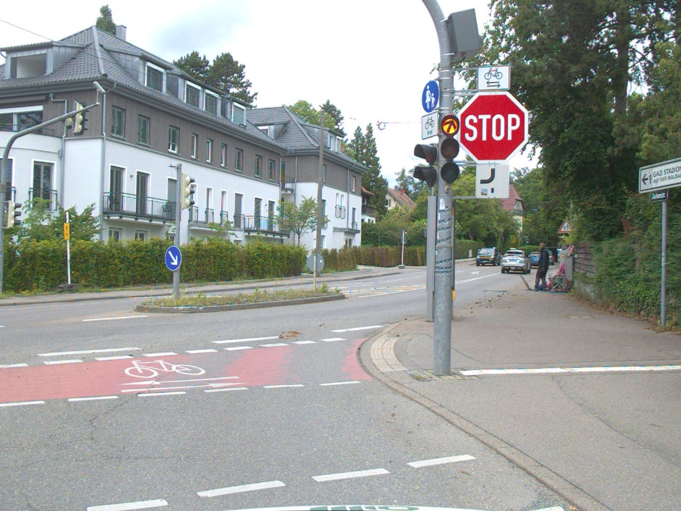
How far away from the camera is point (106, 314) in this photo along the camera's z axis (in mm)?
16505

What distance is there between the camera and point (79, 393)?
722 centimetres

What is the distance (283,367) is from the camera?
30.3 feet

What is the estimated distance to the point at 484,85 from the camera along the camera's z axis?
8.93 meters

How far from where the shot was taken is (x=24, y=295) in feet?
81.9

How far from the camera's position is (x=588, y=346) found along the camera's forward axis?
1136 centimetres

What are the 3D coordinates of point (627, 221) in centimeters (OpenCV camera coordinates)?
(723, -82, 1744)

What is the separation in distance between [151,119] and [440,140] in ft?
107

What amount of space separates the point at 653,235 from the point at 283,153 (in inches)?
1603

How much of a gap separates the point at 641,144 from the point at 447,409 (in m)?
11.3

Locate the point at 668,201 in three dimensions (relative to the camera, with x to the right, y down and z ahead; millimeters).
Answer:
(6773, -1073, 14321)

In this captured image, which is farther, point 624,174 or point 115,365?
point 624,174

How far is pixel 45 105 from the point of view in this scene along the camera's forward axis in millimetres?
36419

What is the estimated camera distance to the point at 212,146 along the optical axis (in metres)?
44.9

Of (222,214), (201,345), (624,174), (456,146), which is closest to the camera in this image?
(456,146)

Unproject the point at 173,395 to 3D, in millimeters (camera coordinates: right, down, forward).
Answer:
(-1770, 1417, 7258)

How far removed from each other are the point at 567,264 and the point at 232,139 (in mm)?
26560

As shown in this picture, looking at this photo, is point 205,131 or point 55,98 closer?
point 55,98

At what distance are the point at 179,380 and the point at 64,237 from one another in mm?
25968

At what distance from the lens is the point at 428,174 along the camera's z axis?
355 inches

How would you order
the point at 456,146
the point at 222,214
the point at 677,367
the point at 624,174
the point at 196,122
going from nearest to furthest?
the point at 456,146 < the point at 677,367 < the point at 624,174 < the point at 196,122 < the point at 222,214

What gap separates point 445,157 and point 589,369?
3.35 meters
